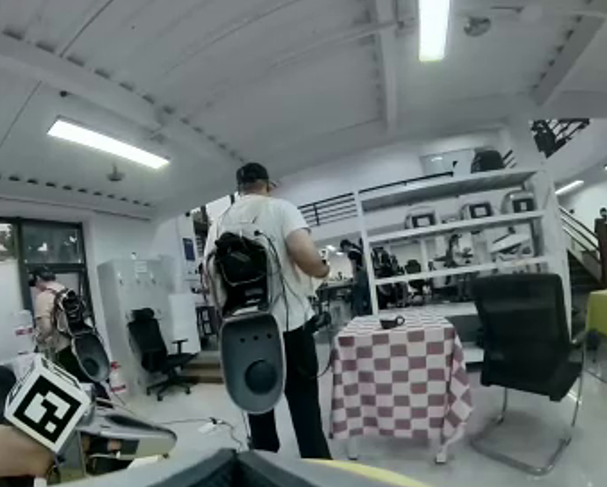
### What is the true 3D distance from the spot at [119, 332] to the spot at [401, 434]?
Around 11.2 ft.

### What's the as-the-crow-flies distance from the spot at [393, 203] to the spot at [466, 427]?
My estimate is 7.8 ft.

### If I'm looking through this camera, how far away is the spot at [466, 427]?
Around 4.9 ft.

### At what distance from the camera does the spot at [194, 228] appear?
About 18.7 ft.

